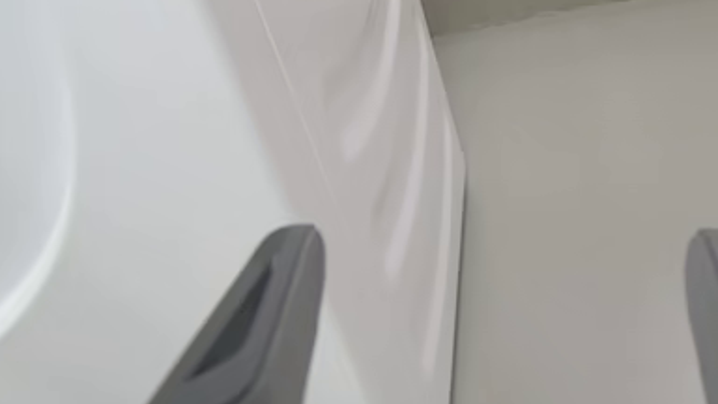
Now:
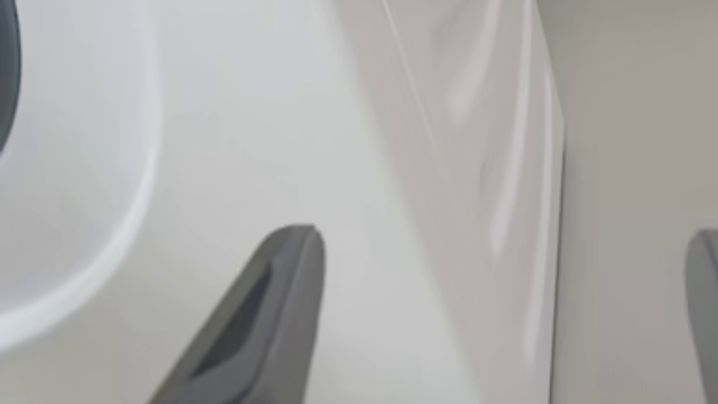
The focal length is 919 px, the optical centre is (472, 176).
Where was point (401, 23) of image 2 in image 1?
[291, 70]
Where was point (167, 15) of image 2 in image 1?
[80, 66]
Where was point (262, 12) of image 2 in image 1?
[165, 62]
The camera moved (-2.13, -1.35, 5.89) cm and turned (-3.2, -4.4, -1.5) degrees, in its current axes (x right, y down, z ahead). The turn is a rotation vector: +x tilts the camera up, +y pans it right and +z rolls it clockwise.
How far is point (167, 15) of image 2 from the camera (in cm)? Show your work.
In image 1: (80, 66)
Lens distortion: small
Corrected for the turn = (80, 66) rotated by (3.2, 4.4, 1.5) degrees = (162, 8)
Parallax in y = 8 − 15 = -7 px, too small to triangulate
Depth by eye ≈ 34.4 cm
